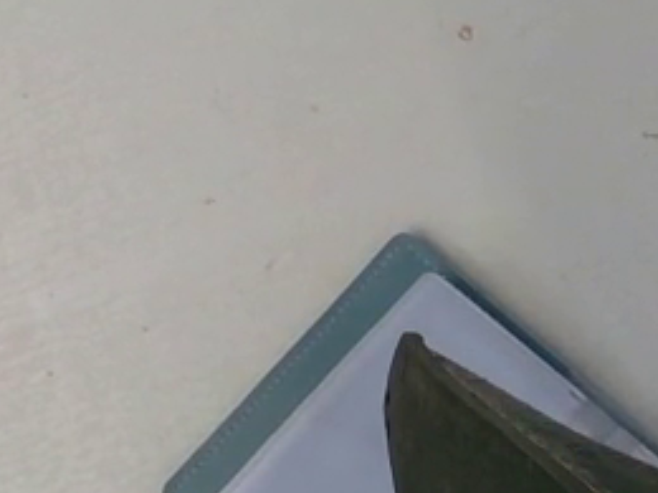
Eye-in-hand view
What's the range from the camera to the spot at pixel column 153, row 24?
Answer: That's 13.2 inches.
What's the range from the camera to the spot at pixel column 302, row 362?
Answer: That's 12.3 inches.
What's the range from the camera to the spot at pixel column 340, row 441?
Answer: That's 11.8 inches.
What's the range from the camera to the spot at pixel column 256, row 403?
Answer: That's 12.4 inches.
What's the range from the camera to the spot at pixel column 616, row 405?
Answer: That's 12.1 inches.
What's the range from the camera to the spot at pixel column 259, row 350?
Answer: That's 12.6 inches.
